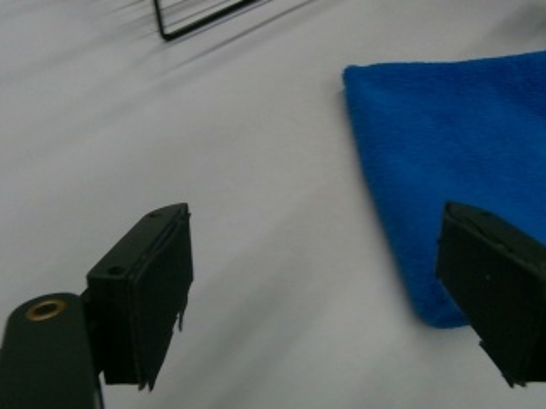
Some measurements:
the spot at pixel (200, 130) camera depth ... 20.7 cm.
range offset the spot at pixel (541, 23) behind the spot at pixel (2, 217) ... 13.8 cm.
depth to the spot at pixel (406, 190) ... 18.1 cm.
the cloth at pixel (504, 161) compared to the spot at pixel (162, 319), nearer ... The spot at pixel (162, 319).
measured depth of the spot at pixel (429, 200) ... 17.9 cm.
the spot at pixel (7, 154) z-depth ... 18.7 cm.
